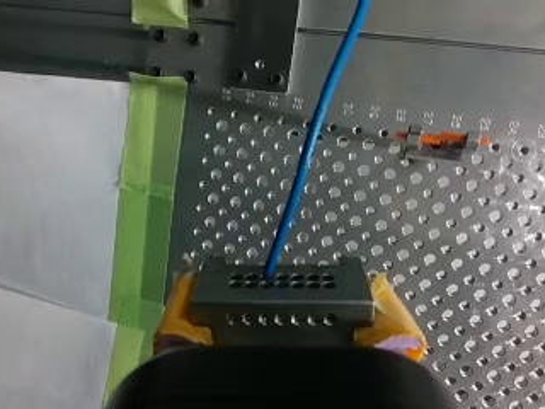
<question>whether the perforated table @ (508, 256) is farther from the viewer than the connector @ (283, 287)</question>
<answer>yes</answer>
<question>Which is closer to where the photo was taken from, point (331, 125) or point (65, 368)?</question>
<answer>point (331, 125)</answer>
<question>What's the depth of point (41, 357) in this frame, in mm?</question>
<answer>481 millimetres</answer>
<question>Point (82, 31) — depth, in mm?</question>
<answer>453 millimetres</answer>
<question>Depth difference? point (123, 321) vs. point (481, 195). Give it in mm.</question>
<answer>72 millimetres</answer>
